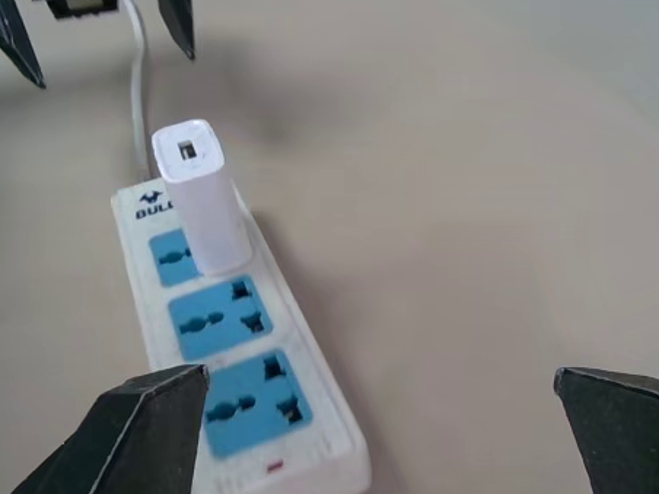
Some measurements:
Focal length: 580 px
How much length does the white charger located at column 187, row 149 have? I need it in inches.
around 2.3 in

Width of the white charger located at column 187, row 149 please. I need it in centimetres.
around 2.4 cm

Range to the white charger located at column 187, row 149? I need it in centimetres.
around 21.2 cm

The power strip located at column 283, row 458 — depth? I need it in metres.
around 0.181 m

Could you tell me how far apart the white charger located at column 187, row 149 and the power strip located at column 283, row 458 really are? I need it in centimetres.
around 11.8 cm

